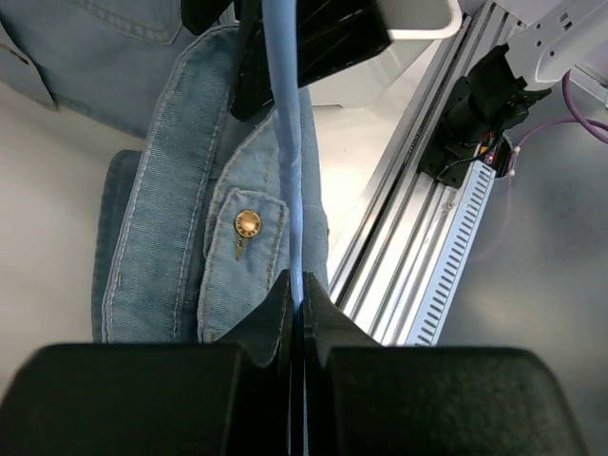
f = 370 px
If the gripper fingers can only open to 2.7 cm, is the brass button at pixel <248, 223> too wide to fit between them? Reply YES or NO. NO
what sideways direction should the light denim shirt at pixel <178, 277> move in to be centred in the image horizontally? right
